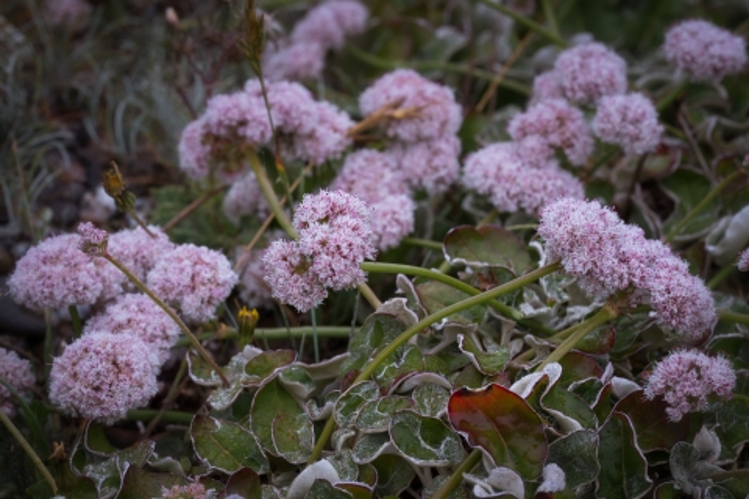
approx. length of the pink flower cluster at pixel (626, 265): 0.049 meters
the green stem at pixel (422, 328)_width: 0.002 meters
